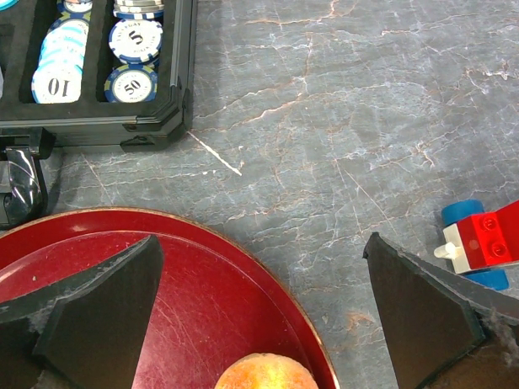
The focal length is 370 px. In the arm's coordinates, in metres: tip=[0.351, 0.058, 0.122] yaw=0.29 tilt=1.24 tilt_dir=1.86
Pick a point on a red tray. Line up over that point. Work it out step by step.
Red tray: pixel (228, 315)
Going straight down, the gripper lands at: (264, 277)
Offset right in the picture ≈ -0.025 m
Offset up in the picture ≈ -0.021 m
Picture right, in the arm's axes = (cos(yaw), sin(yaw)) = (cos(0.29), sin(0.29)) = (0.958, 0.286)
Picture up, in the arm's axes = (-sin(yaw), cos(yaw)) = (-0.286, 0.958)
Move = offset right × picture right + offset up × picture up = -0.025 × (0.958, 0.286) + (-0.021) × (-0.286, 0.958) = (-0.018, -0.027) m
New position = tip + move = (0.351, 0.058) + (-0.018, -0.027) = (0.333, 0.031) m
Length of the move = √((-0.018)² + (-0.027)²) = 0.032 m
Lined up to begin with (within 0.02 m)? 0.032 ≥ 0.02, so no
